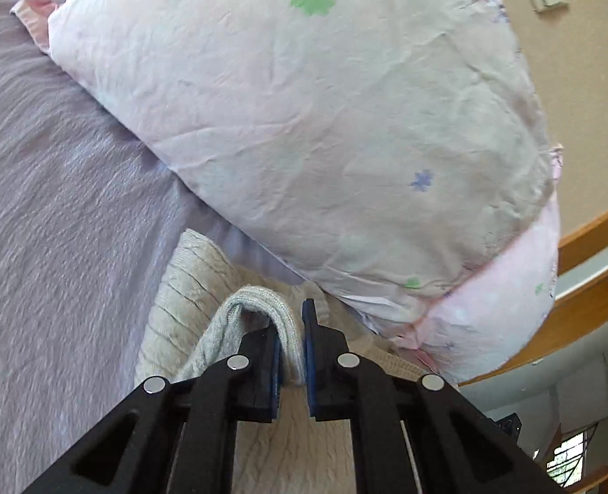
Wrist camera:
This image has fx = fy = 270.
### Taking depth into account, what's the distance between pixel (150, 291) and pixel (486, 140)?
Around 26 centimetres

### Would you say pixel (150, 291) or pixel (429, 155) is farther from the camera?
Pixel (429, 155)

### Estimate the distance from the camera to pixel (158, 275).
Around 14 centimetres

### Relative to the camera, is pixel (486, 140) nearer than pixel (413, 45)? True or false?
False

### distance from camera to pixel (212, 206)?
Around 18 centimetres

### What is the distance between the camera and pixel (270, 295)?
Around 11 centimetres

